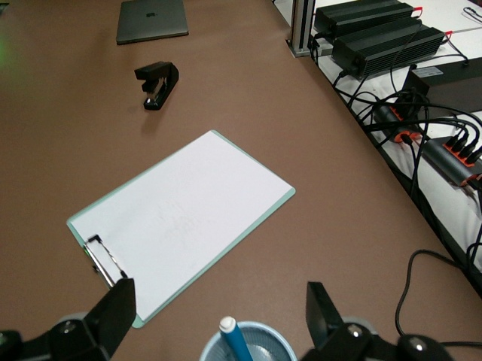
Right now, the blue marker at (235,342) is 12 cm from the gripper tips.
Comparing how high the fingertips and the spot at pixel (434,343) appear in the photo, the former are higher.
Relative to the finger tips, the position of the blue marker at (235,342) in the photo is lower.
